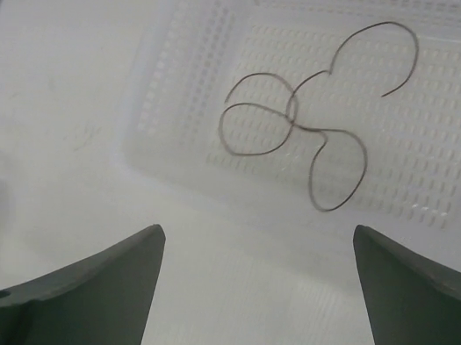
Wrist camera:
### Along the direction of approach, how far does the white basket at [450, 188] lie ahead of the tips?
around 0.137 m

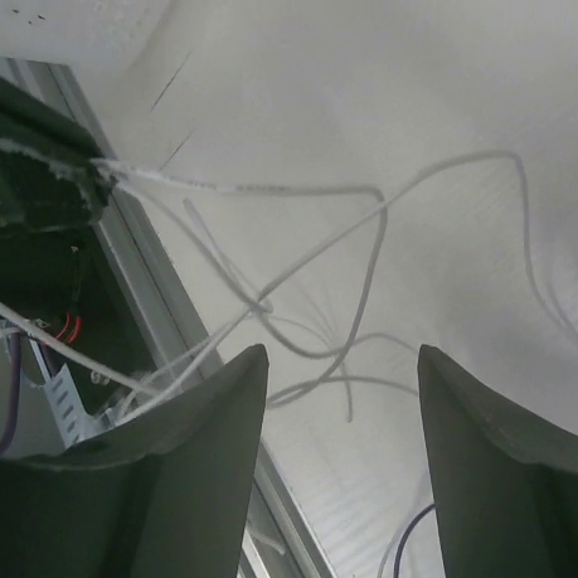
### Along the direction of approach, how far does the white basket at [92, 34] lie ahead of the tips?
around 0.233 m

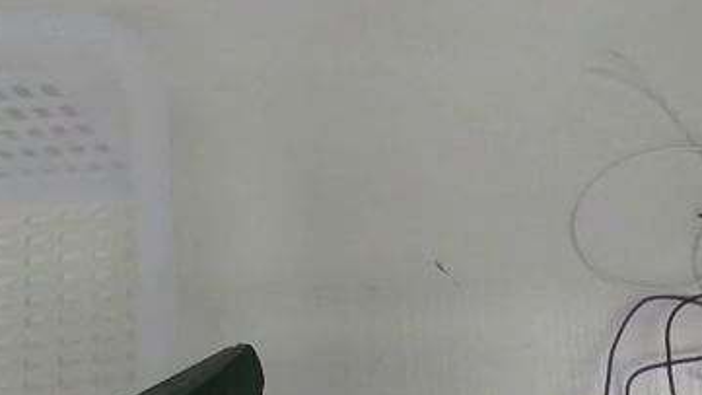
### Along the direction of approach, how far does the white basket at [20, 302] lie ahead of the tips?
around 0.142 m

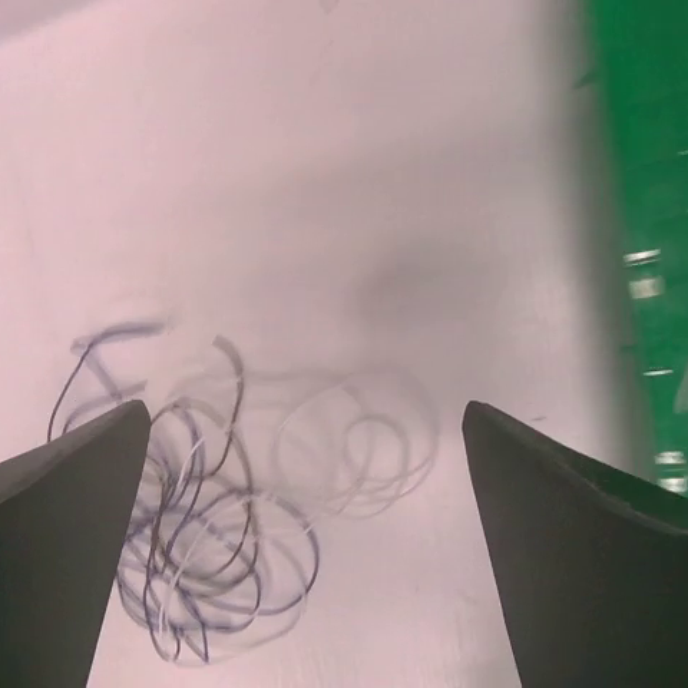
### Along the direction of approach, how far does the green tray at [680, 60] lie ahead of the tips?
around 0.178 m

